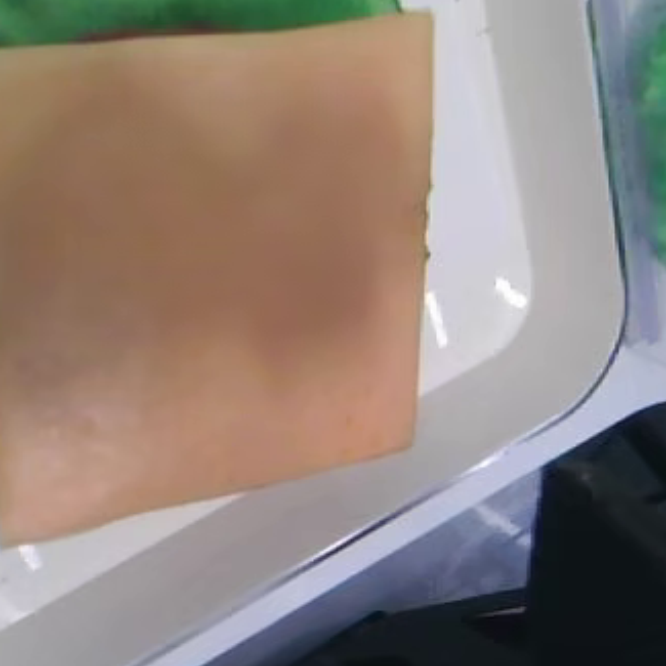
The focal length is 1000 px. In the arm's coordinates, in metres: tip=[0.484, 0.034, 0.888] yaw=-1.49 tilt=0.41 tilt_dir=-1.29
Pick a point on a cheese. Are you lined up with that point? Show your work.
Cheese: pixel (187, 214)
Spot straight below the gripper: (101, 342)
Error right in the image ≈ 0.016 m
Error up in the image ≈ 0.022 m
Image right, in the arm's axes = (cos(yaw), sin(yaw)) = (cos(-1.49), sin(-1.49)) = (0.081, -0.997)
Image up, in the arm's axes = (-sin(yaw), cos(yaw)) = (0.997, 0.081)
Move = error right · image right + error up · image up = 0.016 · (0.081, -0.997) + 0.022 · (0.997, 0.081) = (0.023, -0.014) m
New position = tip + move = (0.484, 0.034) + (0.023, -0.014) = (0.507, 0.020) m
Distance to move = √(0.023² + (-0.014)²) = 0.027 m
Lined up (within 0.02 m)? 0.027 ≥ 0.02, so no
